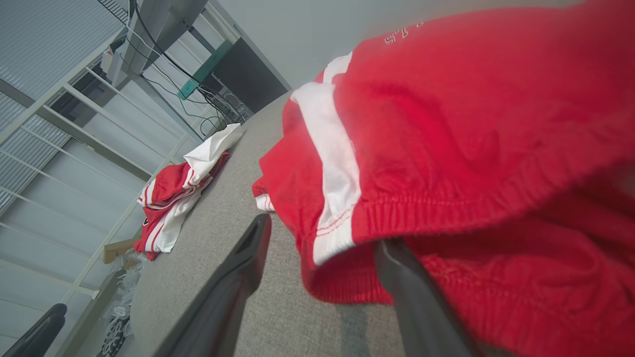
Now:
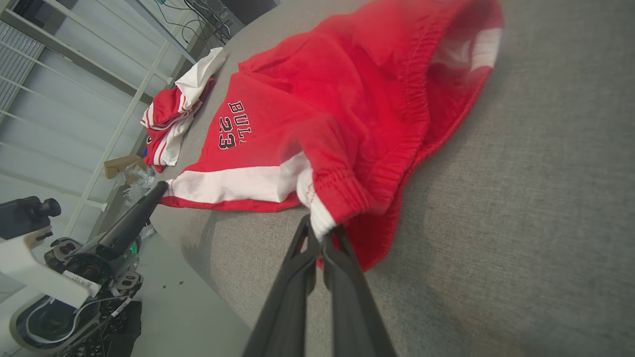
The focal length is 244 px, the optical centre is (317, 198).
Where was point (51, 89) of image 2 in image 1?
[68, 174]
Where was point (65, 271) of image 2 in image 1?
out of view
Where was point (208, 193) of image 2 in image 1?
hidden
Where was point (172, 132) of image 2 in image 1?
[173, 211]
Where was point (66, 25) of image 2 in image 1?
[95, 119]
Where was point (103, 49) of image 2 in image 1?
[126, 140]
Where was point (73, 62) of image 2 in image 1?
[95, 150]
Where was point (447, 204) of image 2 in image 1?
out of view
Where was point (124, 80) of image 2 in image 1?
[140, 167]
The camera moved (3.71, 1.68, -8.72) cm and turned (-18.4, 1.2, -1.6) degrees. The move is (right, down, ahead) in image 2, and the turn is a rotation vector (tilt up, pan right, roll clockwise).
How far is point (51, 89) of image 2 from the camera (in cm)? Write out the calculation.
Same point in image 1: (68, 174)
Lens distortion: too large to triangulate
Depth by eye ~ 143.9 cm
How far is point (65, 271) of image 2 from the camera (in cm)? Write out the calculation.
Same point in image 1: out of view, so can't triangulate
Depth by eye ~ 19.5 cm
